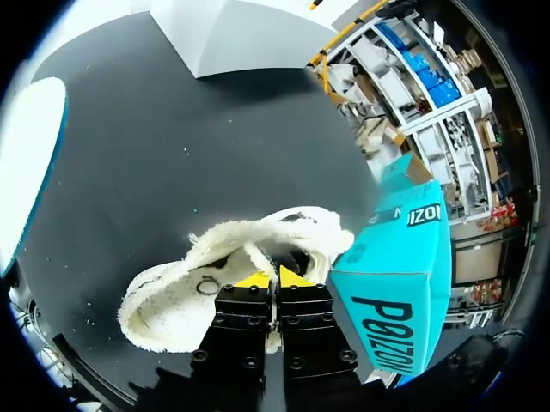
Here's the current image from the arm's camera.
the teal box at x=392, y=283 z distance from camera: 17.2 cm
measured depth of the shoe at x=189, y=283: 15.1 cm
excess range of the point at x=360, y=71 relative to the point at x=401, y=163: 32.2 cm
Euclidean the teal box at x=392, y=283–the point at x=192, y=188: 26.1 cm
nearer of the point at x=192, y=188 and the point at x=410, y=124: the point at x=192, y=188
more distant: the point at x=374, y=298 or the point at x=403, y=87: the point at x=403, y=87
the point at x=148, y=157 depth (from camera): 16.4 cm
